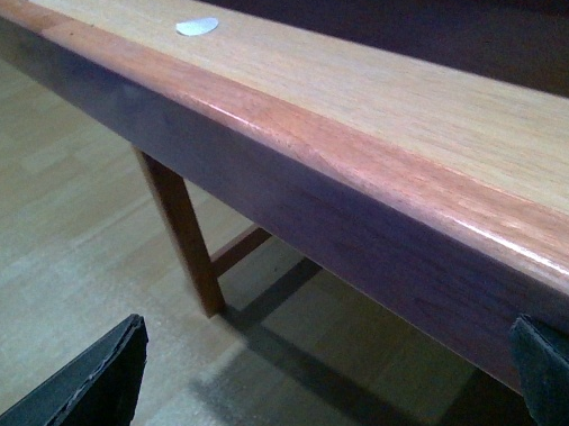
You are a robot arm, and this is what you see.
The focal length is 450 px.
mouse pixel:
Not found.
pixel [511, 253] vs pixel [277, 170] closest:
Pixel [511, 253].
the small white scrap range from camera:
27 centimetres.
